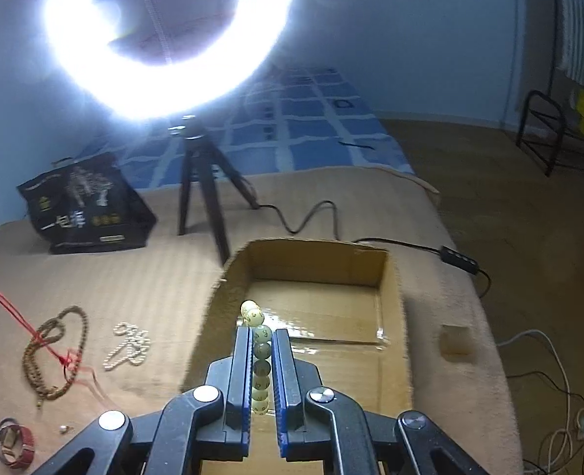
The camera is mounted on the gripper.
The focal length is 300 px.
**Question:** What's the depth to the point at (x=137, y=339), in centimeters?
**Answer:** 31.4 cm, roughly.

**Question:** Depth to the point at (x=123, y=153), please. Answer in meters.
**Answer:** The depth is 0.756 m.

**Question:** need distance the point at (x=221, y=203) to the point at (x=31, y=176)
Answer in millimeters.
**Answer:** Around 681 mm, point to point.

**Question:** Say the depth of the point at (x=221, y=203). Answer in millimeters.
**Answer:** Maybe 503 mm.

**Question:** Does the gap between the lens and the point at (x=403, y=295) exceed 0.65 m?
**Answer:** no

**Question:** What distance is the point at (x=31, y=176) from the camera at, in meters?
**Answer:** Close to 0.642 m.

